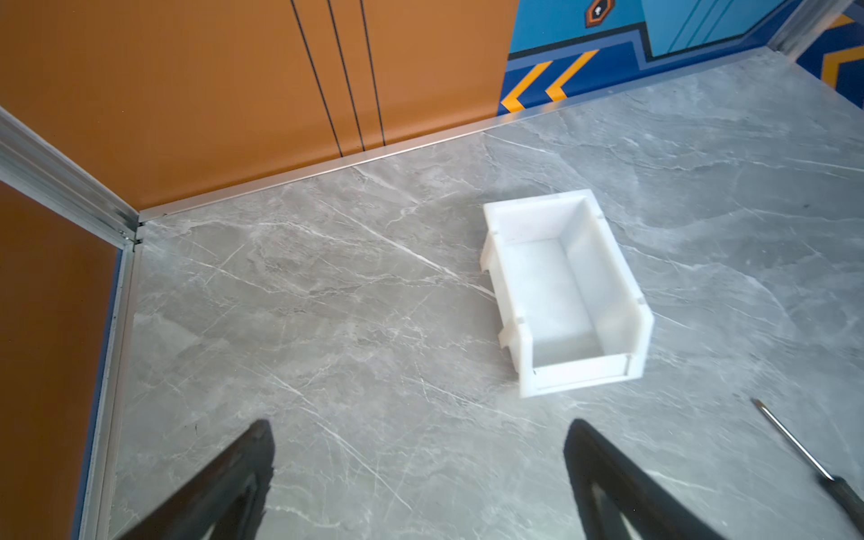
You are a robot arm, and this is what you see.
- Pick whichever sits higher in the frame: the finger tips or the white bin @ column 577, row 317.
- In the frame, the white bin @ column 577, row 317 appears higher than the finger tips.
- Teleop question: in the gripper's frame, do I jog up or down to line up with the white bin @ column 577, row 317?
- You'd move down.
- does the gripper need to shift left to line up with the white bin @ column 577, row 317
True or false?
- False.
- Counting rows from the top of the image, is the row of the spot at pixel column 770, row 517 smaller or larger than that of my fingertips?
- The row number is larger for the spot at pixel column 770, row 517.
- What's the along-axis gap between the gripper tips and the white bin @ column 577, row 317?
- Looks like 22.2 cm.
